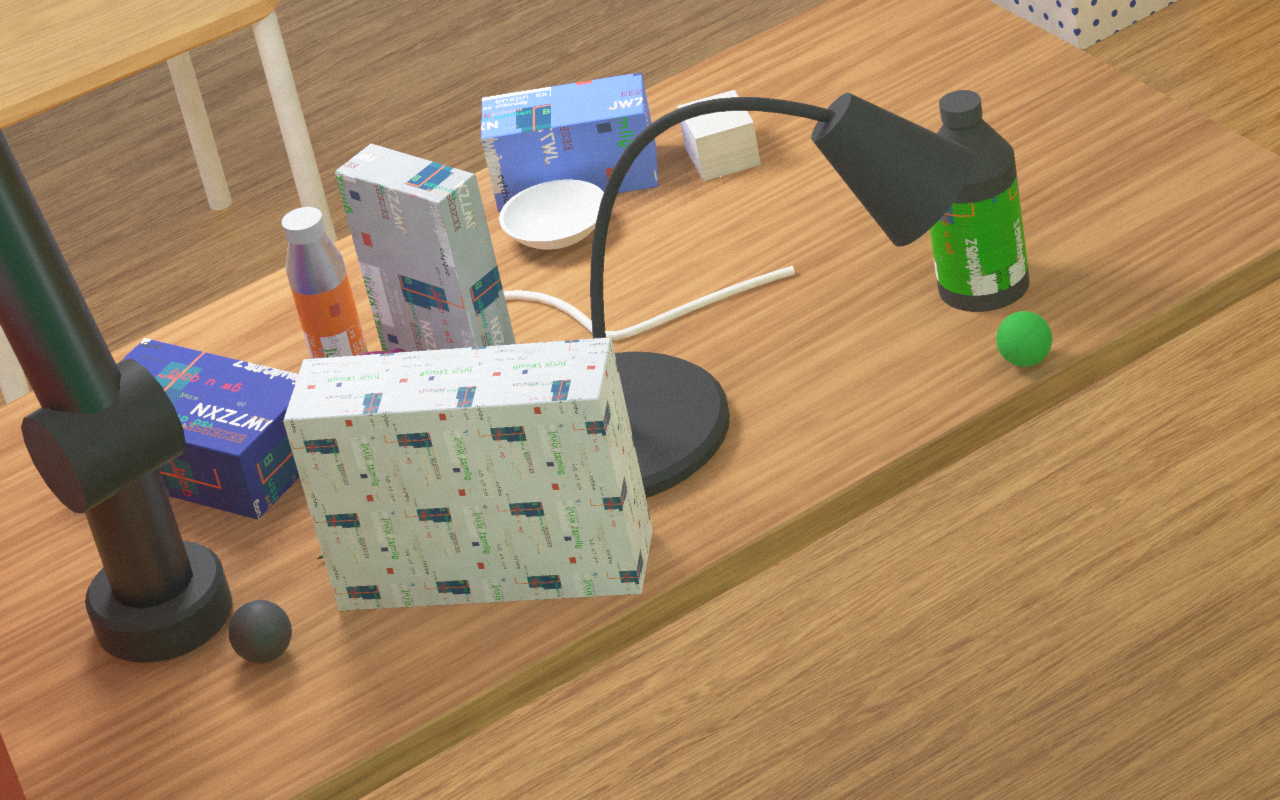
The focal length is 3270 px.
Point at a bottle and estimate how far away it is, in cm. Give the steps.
Location: (321, 288)
Opposite edges: (291, 291), (347, 276)
Size in pixels = sqrt((347 - 291)**2 + (291 - 276)**2) = 58 px
Real size ~ 4.3 cm
Depth = focal length * real size / size in pixels = 3270 * 4.3 / 58 = 242.4 cm
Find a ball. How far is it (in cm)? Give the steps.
Location: (1024, 339)
Opposite edges: (996, 339), (1051, 339)
Size in pixels = 1051 - 996 = 55 px
Real size ~ 3.9 cm
Depth = focal length * real size / size in pixels = 3270 * 3.9 / 55 = 231.9 cm
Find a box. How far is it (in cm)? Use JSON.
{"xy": [424, 252], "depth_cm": 231.8}
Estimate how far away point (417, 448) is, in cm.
214.8
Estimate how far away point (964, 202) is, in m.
2.341
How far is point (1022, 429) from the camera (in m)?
3.378
